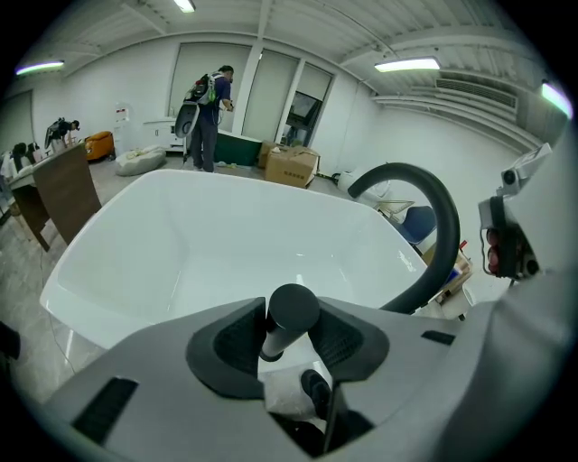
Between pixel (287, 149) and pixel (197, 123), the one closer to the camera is pixel (197, 123).
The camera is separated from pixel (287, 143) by 3.07 m.
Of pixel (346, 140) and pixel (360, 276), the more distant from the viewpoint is pixel (346, 140).
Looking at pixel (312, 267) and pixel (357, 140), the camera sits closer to pixel (312, 267).
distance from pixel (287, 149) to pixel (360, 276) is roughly 2.51 m
